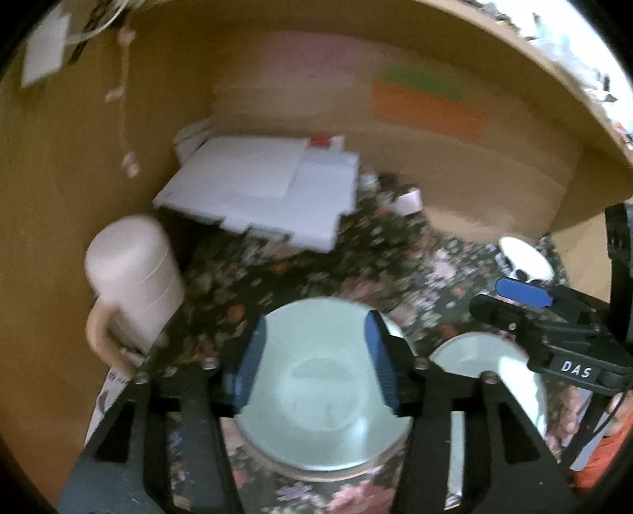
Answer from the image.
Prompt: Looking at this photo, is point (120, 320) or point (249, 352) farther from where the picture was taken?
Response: point (120, 320)

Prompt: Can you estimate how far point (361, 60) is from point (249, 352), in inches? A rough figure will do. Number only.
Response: 15

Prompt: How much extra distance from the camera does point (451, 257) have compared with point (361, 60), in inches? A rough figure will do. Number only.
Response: 6

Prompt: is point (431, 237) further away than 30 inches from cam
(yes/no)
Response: No

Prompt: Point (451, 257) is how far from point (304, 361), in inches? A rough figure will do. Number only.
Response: 14

